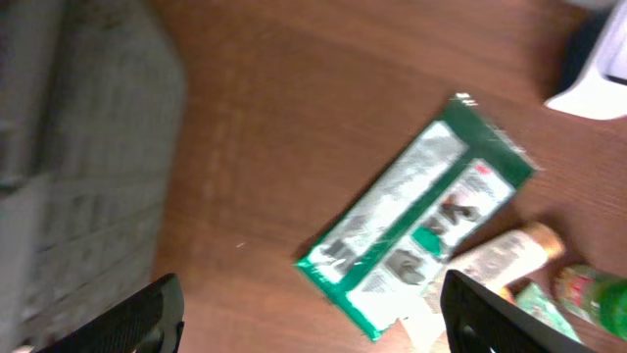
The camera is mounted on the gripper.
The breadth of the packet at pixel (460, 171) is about 0.126 m.
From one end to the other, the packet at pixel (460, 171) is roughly 0.304 m.
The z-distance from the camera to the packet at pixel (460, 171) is 0.401 m.
